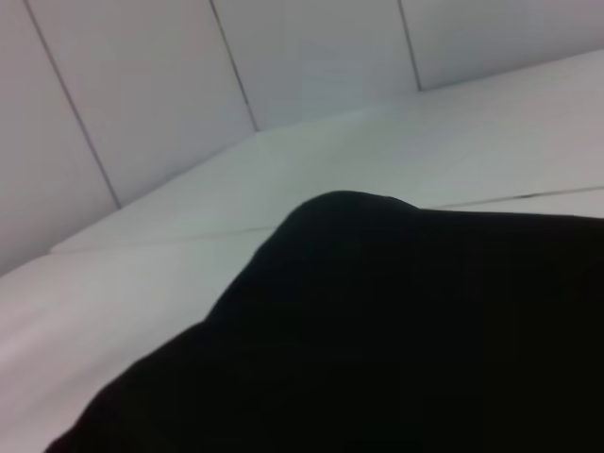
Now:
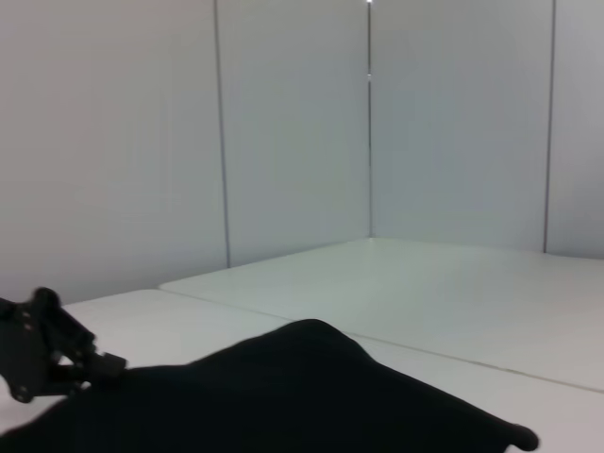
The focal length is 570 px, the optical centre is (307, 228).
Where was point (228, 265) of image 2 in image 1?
[118, 205]
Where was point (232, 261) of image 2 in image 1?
[120, 199]
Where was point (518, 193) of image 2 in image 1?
[379, 40]
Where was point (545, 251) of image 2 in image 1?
[419, 89]
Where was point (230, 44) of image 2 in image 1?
out of view
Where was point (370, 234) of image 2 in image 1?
[255, 130]
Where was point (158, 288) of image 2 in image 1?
[48, 252]
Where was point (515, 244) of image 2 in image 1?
[391, 92]
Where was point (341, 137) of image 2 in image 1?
[189, 35]
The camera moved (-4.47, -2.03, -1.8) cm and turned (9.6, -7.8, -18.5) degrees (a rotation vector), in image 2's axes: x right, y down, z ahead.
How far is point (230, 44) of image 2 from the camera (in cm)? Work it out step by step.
In image 1: out of view, so can't triangulate
Depth by eye ≈ 101.8 cm
